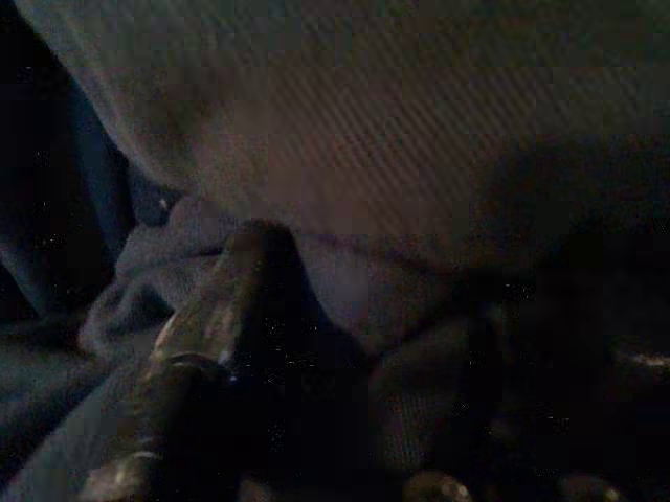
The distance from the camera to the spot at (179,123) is 64mm.
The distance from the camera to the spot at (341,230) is 66mm.
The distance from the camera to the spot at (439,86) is 53mm.
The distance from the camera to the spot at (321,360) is 78mm.
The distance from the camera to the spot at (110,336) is 95mm.
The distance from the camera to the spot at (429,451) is 70mm.
